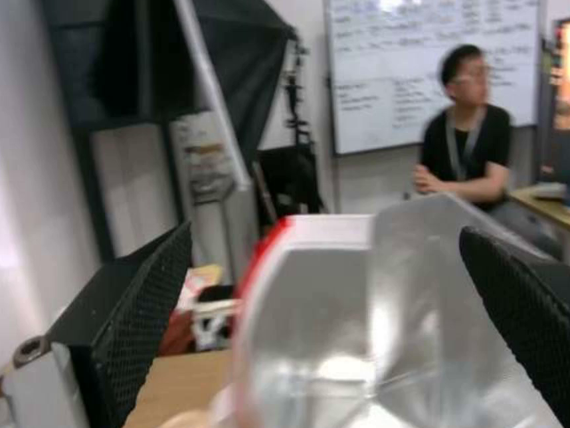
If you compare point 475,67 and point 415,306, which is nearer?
point 415,306

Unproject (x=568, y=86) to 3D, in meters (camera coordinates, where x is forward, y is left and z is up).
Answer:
(0.851, -0.781, 0.265)

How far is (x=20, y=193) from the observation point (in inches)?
28.91

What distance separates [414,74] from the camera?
7.372 feet

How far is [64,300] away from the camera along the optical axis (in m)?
0.83

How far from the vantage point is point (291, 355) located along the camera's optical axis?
1.254ft

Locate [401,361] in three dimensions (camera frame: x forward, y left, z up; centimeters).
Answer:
(40.0, -14.8, -14.0)

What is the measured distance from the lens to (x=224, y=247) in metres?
1.84

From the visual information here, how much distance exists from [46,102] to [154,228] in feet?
1.57

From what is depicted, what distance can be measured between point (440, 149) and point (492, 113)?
261 millimetres

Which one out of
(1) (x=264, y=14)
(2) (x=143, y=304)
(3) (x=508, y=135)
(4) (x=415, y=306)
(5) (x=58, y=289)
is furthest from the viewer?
(3) (x=508, y=135)

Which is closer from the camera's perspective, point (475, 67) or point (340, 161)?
point (475, 67)

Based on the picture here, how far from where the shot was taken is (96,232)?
84.2cm

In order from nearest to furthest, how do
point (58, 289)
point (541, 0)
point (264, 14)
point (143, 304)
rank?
point (143, 304), point (58, 289), point (264, 14), point (541, 0)

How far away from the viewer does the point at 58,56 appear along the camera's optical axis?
72.7 centimetres

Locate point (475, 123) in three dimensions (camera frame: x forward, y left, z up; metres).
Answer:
(1.513, -0.922, 0.326)

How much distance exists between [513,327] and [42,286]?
938 millimetres

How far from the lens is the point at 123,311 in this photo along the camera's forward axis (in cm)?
7.5

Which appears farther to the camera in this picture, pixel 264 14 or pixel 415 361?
pixel 264 14

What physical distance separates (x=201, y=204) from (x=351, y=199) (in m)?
1.38

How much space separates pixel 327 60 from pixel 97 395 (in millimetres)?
2496

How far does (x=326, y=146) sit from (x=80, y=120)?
193.9 centimetres

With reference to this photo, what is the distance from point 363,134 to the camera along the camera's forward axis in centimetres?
234.3
